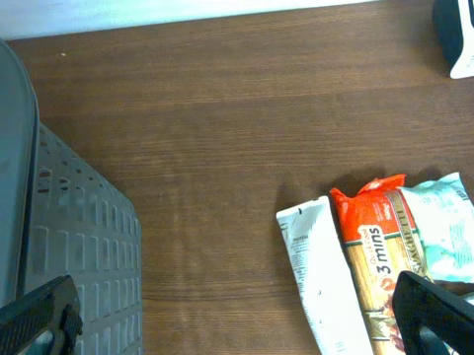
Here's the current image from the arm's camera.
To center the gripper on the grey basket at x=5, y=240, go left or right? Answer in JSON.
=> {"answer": "left"}
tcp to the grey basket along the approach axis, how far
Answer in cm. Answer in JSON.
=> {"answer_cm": 4.1}
